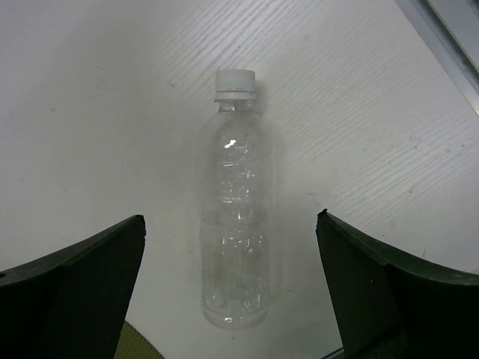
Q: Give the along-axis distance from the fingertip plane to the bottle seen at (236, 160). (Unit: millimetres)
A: About 105 mm
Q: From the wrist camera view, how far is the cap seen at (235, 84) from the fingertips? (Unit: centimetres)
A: About 11.1 cm
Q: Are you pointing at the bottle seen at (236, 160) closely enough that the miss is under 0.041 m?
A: No
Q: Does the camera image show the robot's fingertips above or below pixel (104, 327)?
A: Above
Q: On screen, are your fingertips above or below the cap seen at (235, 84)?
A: Below
